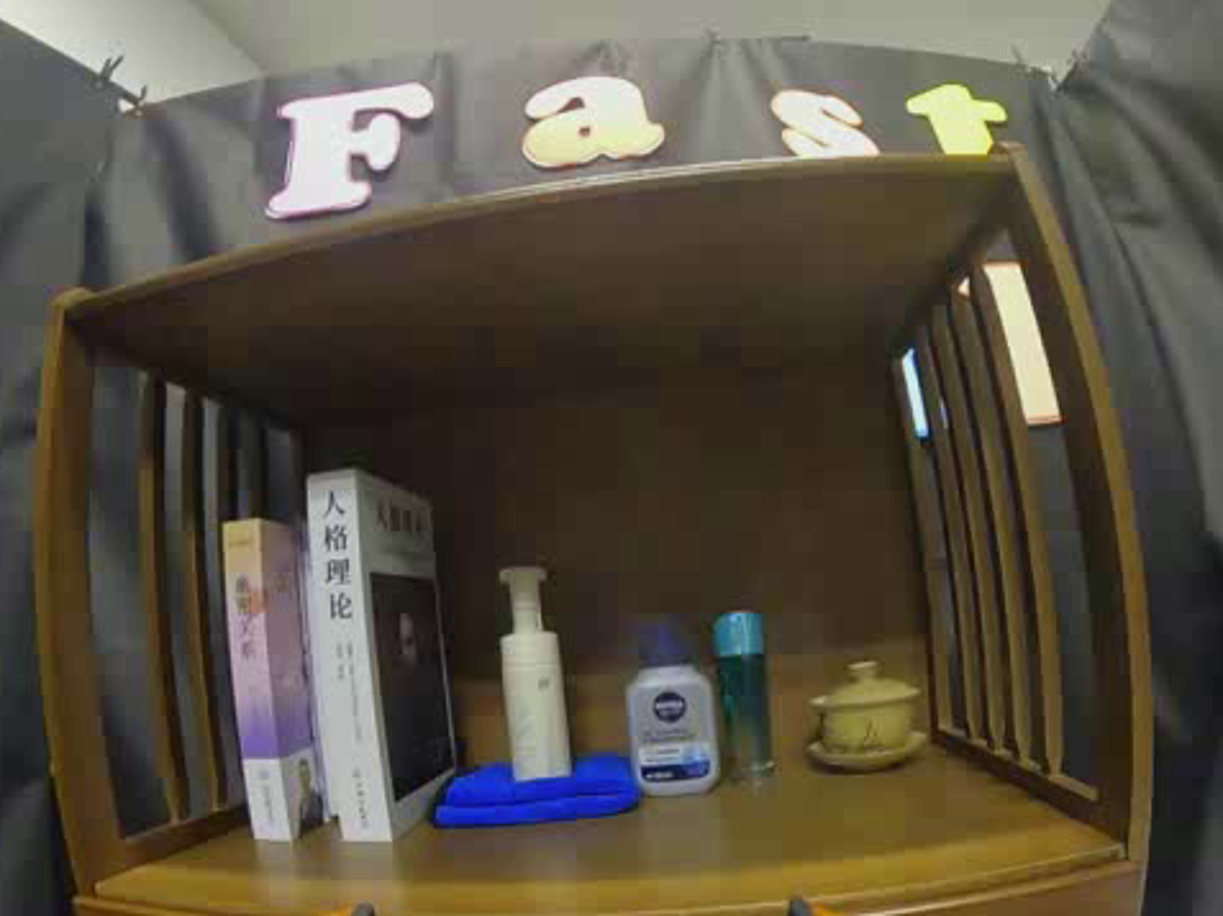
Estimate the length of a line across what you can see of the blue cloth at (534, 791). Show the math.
Actual size: about 13.4 cm
Edge pixels: (440, 801), (634, 782)
Size in pixels = sqrt((634 - 440)^2 + (801 - 782)^2) = 195 px
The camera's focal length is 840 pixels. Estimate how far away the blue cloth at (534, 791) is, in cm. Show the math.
Distance = focal length * actual size / size in pixels = 840 * 13.4 / 195 = 57.7 cm
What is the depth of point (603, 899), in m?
0.388
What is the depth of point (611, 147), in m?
1.308
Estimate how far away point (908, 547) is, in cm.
70.2
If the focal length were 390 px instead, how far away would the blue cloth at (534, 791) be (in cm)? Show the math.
Distance = focal length * actual size / size in pixels = 390 * 13.4 / 195 = 26.8 cm
